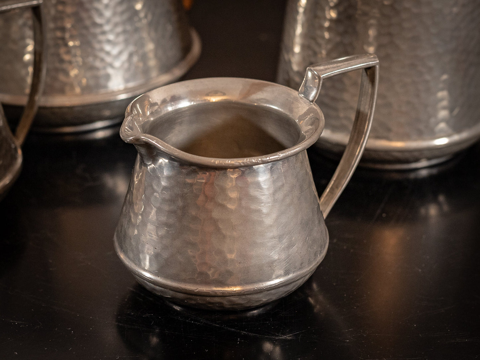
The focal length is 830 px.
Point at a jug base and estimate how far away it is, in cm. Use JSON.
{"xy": [225, 300], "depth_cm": 30.0}
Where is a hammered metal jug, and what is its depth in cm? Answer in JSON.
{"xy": [231, 187], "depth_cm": 28.7}
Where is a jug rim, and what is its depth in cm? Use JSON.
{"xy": [196, 87], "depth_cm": 33.1}
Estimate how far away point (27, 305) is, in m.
0.332
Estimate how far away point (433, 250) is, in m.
0.367
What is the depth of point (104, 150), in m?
0.437
